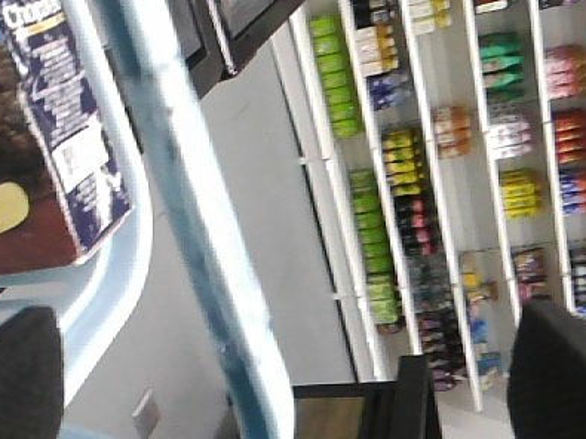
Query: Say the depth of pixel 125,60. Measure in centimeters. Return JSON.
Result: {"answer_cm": 12.7}
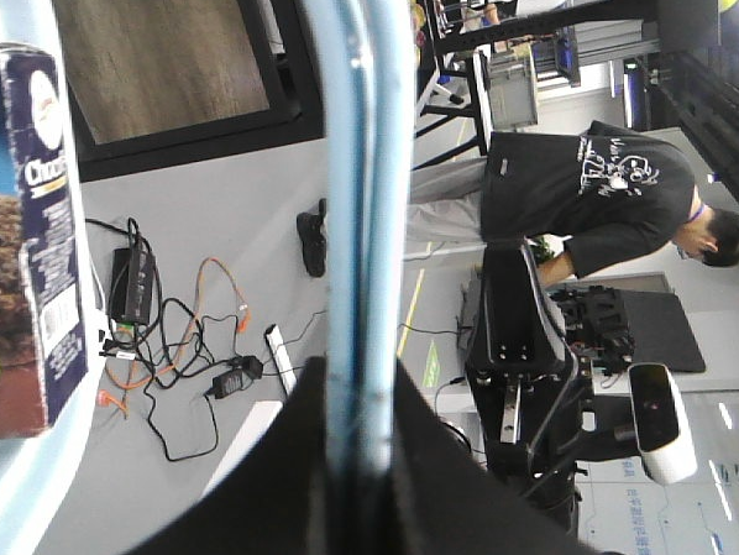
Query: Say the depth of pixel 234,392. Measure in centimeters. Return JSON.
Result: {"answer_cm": 195.4}
